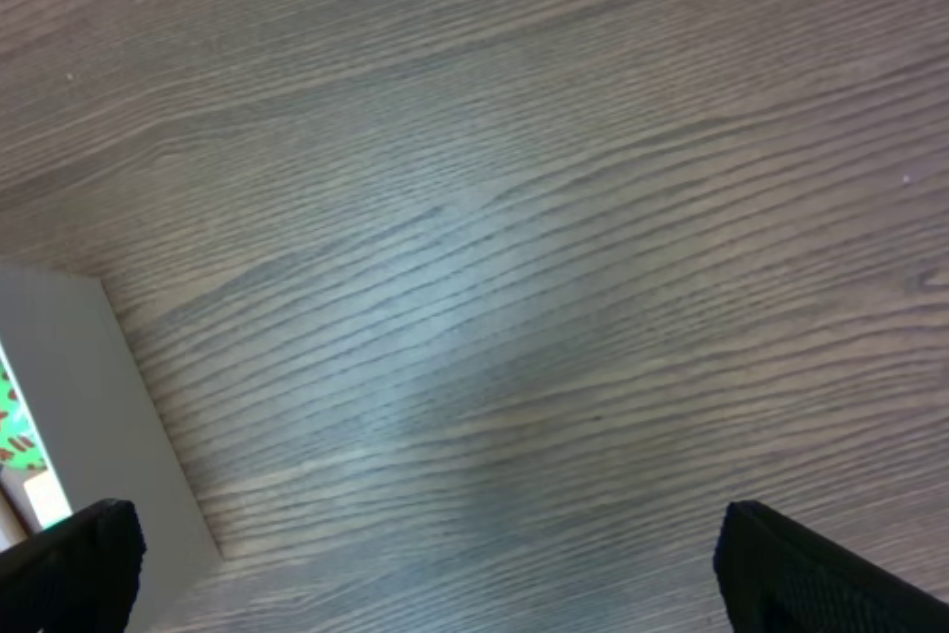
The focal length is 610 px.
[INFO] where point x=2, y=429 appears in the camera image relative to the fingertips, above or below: Above.
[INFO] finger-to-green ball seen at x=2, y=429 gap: 291 millimeters.
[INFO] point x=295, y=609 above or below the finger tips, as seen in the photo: Below.
